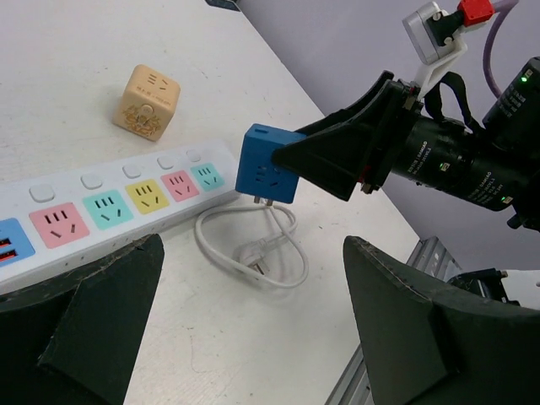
1. Align with the white power strip: left or right? Tell me briefly.
Left, I think.
2. does the gripper's pointing line pass within 50mm of the blue cube plug at [261, 179]
no
3. Given the gripper's current pointing direction, how far ahead of the fingertips is the white power strip? Tell me briefly.
The white power strip: 78mm.
